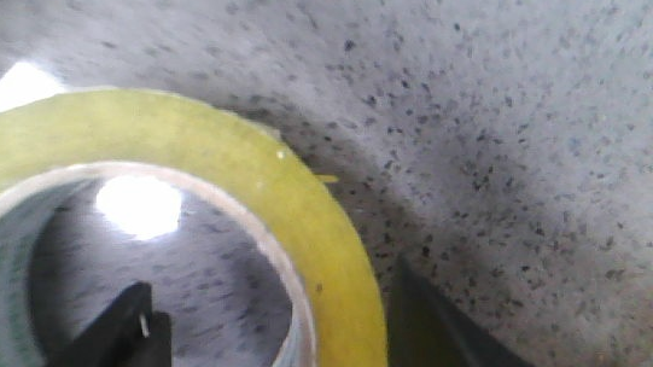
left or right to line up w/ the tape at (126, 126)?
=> Left.
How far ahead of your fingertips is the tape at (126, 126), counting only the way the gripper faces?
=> 1.3 cm.
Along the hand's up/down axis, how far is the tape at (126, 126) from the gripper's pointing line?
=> 3.6 cm up.
